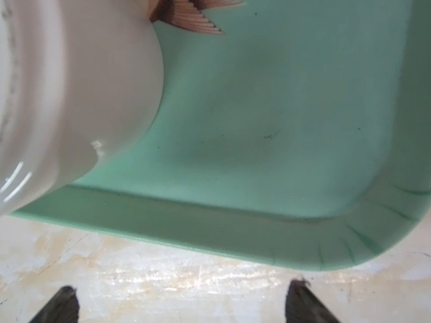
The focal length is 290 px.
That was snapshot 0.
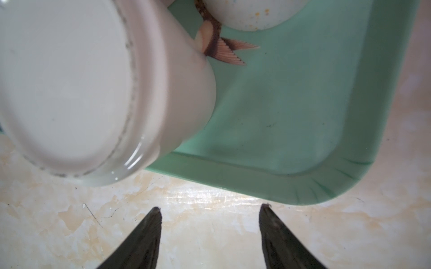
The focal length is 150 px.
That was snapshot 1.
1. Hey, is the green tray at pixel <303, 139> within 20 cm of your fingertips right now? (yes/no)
Yes
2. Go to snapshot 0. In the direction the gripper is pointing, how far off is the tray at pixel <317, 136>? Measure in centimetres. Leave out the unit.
5.2
